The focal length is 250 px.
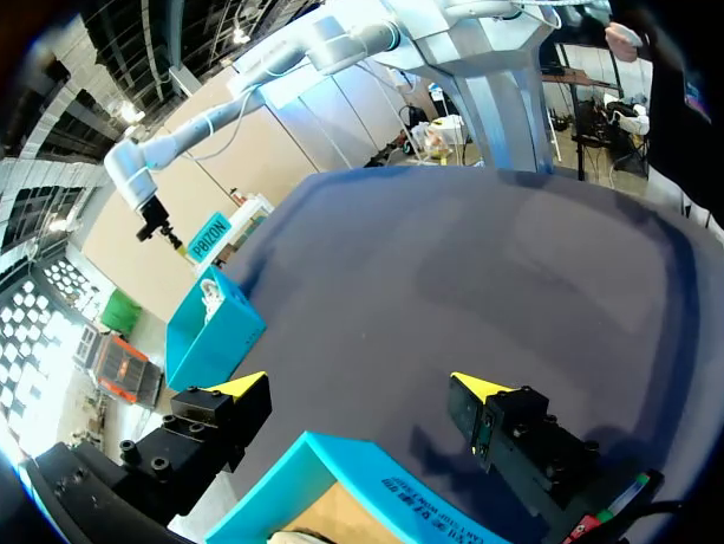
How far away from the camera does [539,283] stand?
317 mm

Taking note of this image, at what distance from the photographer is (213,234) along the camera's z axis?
1.672 meters

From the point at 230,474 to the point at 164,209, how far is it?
0.673m

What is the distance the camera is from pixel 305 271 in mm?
665

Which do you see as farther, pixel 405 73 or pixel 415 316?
pixel 405 73

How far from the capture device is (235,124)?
5.787ft

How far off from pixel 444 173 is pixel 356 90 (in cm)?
241.3

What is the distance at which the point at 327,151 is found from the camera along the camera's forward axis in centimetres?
235.6

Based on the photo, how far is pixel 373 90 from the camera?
235.0 cm

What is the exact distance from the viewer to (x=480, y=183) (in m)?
0.526

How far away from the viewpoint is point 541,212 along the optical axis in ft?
1.266

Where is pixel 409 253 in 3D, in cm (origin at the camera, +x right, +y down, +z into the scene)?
(9.7, -3.8, 50.5)

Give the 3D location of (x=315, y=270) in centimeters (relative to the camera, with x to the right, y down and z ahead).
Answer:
(-12.0, -0.5, 64.2)

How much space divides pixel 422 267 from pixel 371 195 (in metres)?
0.372

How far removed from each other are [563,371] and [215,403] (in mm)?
357

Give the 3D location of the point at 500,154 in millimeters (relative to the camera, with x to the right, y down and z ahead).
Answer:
(503, -435, 740)

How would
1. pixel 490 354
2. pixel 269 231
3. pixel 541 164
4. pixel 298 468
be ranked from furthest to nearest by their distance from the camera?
pixel 269 231, pixel 541 164, pixel 490 354, pixel 298 468

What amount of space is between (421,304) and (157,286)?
2788 mm

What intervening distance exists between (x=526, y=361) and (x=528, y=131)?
0.801m

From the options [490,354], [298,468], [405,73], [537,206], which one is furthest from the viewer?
[405,73]

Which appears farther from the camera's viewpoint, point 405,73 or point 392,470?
point 405,73

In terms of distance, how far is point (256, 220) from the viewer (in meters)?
2.164

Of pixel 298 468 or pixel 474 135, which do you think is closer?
pixel 298 468
